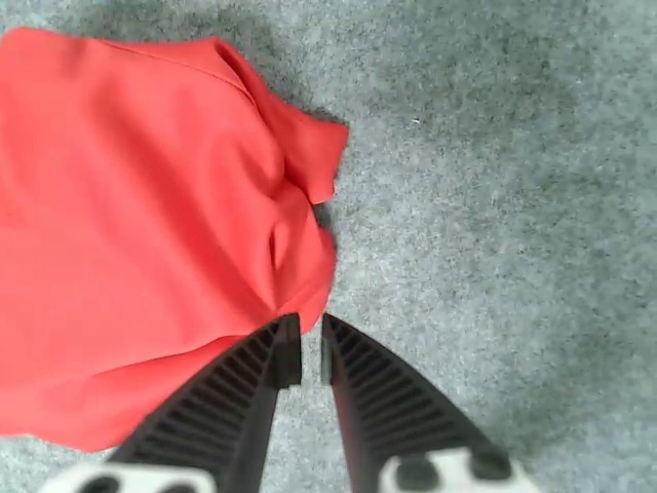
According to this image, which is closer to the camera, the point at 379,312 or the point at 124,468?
the point at 124,468

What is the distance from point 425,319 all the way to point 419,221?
0.169 feet

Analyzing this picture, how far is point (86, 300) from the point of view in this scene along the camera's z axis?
0.178 m

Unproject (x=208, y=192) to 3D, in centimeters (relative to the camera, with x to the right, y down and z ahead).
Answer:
(-4.5, -2.1, 17.7)

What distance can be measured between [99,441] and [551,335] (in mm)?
224

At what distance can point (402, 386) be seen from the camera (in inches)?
3.83

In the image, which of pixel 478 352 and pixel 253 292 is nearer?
pixel 253 292

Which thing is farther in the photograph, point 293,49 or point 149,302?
point 293,49

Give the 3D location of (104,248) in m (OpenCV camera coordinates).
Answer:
(-0.083, 0.000, 0.173)

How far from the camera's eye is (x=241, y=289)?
180 millimetres

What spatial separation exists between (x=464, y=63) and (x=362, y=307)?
0.125 m

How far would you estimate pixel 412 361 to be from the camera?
24.4 centimetres

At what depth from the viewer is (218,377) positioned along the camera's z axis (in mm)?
101

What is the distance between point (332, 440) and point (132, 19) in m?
0.235

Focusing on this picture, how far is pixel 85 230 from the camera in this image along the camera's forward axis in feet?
0.563

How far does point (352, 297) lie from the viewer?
0.238 metres

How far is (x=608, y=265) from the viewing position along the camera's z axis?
228 millimetres
